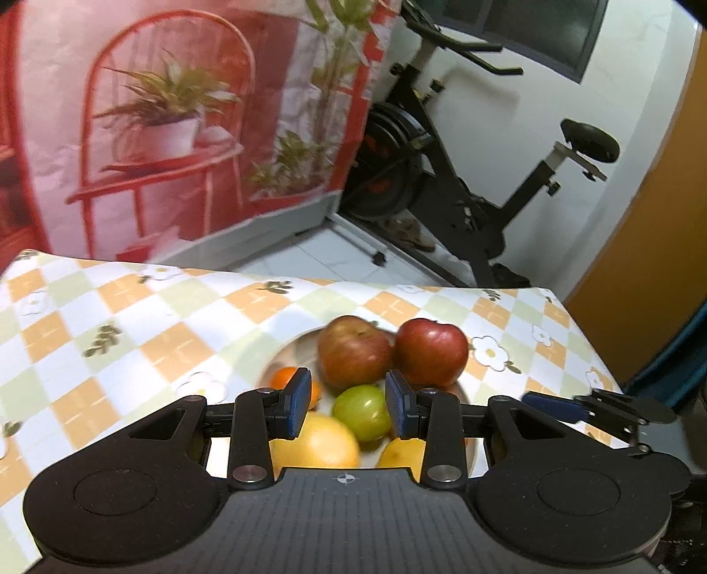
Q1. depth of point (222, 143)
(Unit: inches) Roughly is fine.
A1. Its depth is about 27 in.

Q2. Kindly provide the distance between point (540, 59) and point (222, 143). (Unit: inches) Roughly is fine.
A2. Approximately 49 in.

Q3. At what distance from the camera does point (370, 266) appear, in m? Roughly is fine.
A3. Looks like 1.28 m.

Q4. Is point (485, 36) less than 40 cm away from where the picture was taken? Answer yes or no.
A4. No

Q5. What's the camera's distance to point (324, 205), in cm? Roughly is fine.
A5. About 125 cm.

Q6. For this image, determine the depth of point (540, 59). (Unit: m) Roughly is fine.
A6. 0.89 m from the camera.

